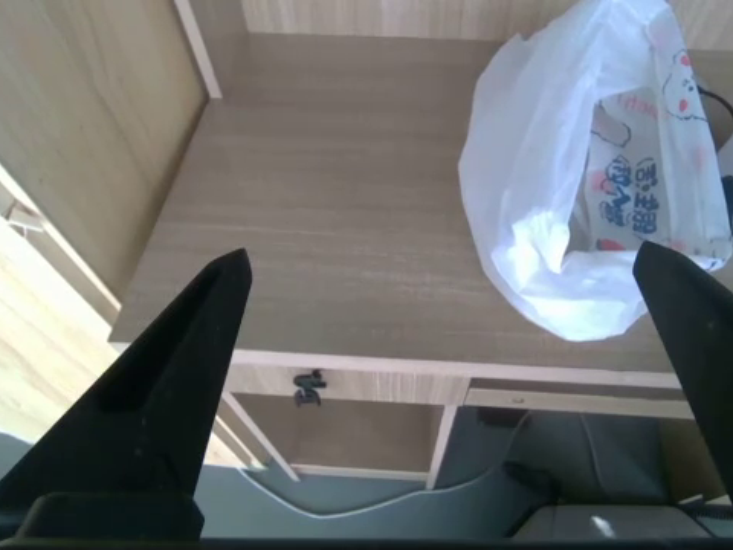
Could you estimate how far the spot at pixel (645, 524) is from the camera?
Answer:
96.6 cm
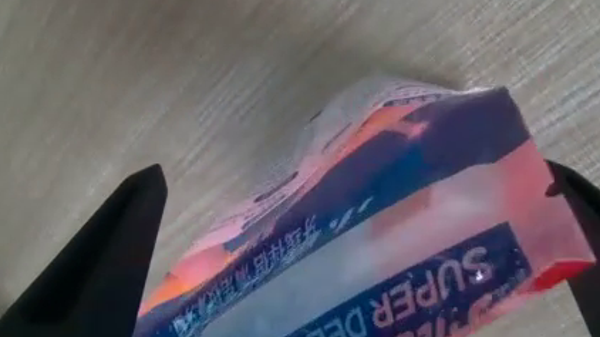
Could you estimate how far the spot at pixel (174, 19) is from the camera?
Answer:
25.7 cm
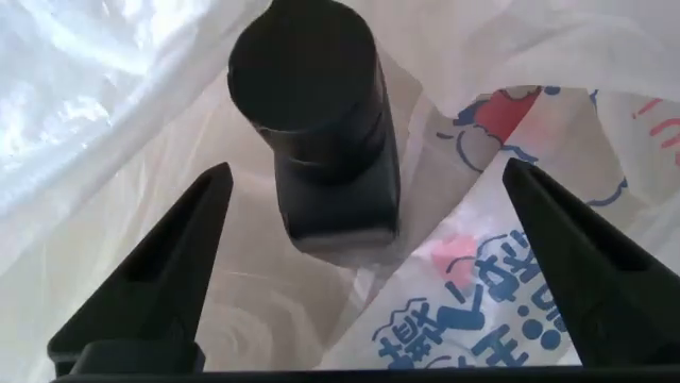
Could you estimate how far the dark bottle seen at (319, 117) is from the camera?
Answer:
7.1 cm
